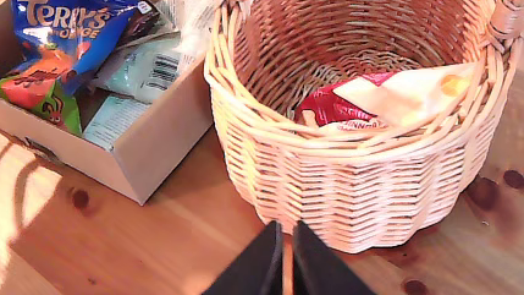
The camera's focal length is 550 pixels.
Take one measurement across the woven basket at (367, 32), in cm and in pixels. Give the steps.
Physical size ≈ 17.5 cm
Edges: (216, 20), (521, 45)
Size in the image = √((521 − 216)² + (45 − 20)²) = 306 px
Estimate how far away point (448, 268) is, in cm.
34.8
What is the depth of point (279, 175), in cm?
31.2
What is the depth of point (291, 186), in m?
0.315
